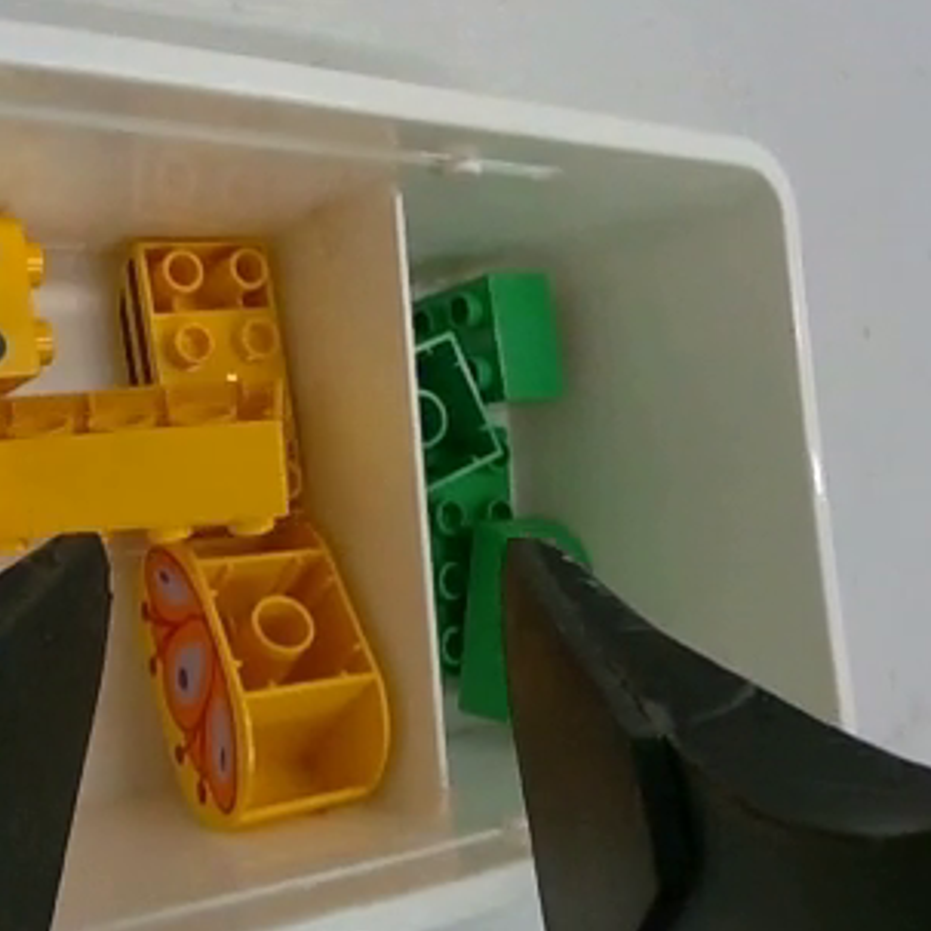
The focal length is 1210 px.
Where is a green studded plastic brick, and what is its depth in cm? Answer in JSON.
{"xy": [499, 314], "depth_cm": 29.3}
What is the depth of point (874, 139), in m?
0.443
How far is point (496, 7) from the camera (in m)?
0.352
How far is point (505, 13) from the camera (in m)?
0.354
